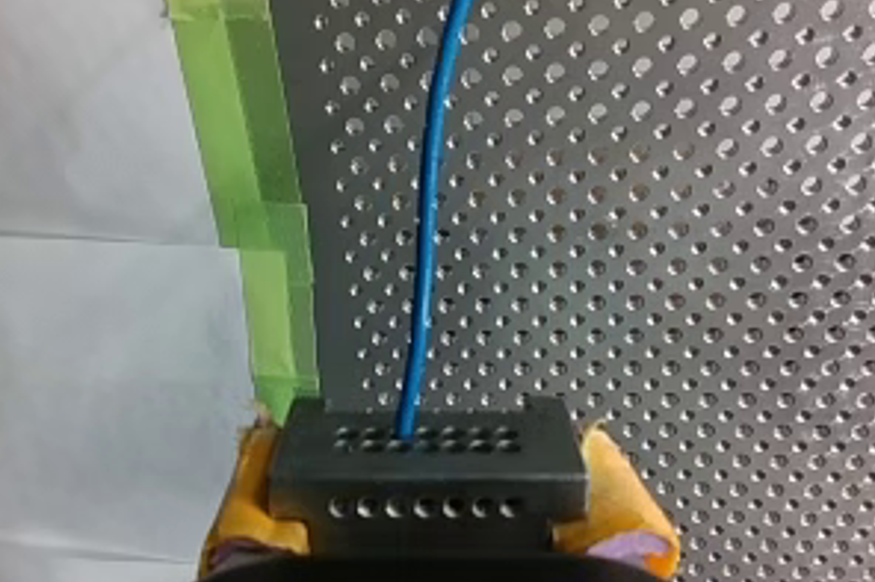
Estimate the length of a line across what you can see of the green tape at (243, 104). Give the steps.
Real size ≈ 4.9 cm
Edge pixels: (211, 192), (298, 177)
Apparent size = sqrt((298 - 211)^2 + (192 - 177)^2) = 88 px
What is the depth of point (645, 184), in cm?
44.0
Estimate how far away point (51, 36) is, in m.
0.450
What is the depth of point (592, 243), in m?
0.458
